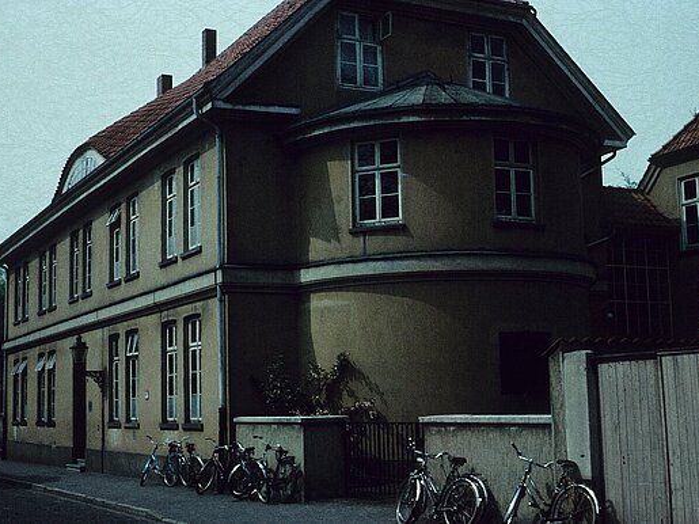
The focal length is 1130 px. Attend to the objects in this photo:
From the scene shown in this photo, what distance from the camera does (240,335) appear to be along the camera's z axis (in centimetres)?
2161

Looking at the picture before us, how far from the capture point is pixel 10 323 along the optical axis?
141 ft

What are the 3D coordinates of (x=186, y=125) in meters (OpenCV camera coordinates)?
(-3.31, -2.77, 22.96)

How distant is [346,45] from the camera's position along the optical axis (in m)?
23.6

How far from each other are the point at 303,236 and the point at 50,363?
53.1ft

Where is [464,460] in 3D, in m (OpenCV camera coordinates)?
(1.49, 2.56, 14.51)

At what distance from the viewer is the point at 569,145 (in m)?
21.9

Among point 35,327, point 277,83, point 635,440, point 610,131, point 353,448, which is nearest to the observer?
point 635,440

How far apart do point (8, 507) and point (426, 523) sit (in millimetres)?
8797

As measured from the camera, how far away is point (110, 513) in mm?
18498

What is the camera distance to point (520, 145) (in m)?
21.1

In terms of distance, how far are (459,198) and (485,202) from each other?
0.49m

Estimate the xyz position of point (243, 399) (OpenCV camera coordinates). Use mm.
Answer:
(-2011, 2617, 21470)

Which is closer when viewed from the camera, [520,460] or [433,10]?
[520,460]

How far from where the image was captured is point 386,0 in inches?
938

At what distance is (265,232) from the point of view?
72.5ft

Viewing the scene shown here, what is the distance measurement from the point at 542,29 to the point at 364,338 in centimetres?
907

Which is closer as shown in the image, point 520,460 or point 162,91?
point 520,460

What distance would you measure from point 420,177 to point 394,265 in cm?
168

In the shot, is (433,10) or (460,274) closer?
(460,274)

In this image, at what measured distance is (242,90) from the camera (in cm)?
2205

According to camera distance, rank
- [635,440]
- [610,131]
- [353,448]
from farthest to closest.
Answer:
[610,131]
[353,448]
[635,440]

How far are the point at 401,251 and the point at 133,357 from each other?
9498mm
